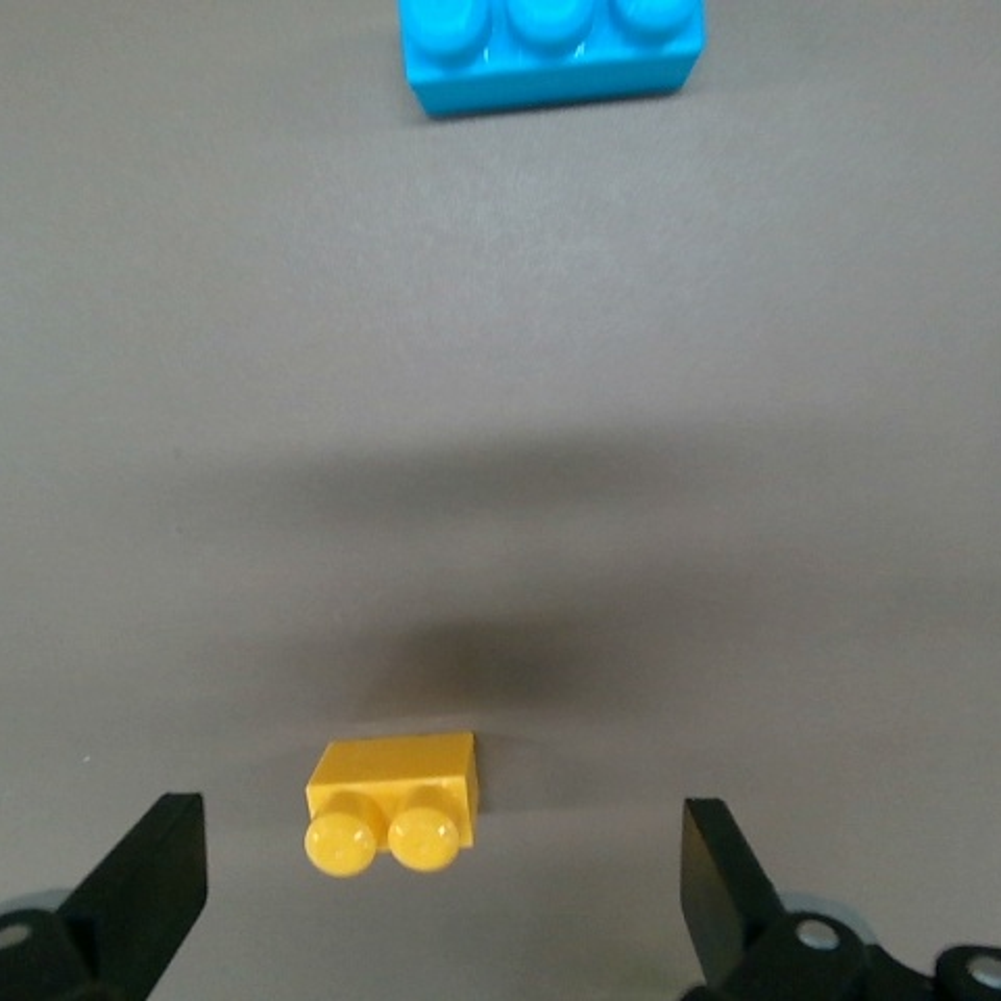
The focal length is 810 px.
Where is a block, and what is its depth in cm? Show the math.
Position in the image: (476, 53)
Edge pixels: (405, 58), (695, 58)
Apparent span = 695 - 405 = 290 px
True span ≈ 9.3 cm
Depth = focal length * true span / apparent span = 810 * 9.3 / 290 = 26.0 cm
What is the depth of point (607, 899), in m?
0.357
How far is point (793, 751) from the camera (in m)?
0.339
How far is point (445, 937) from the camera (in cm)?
36.4
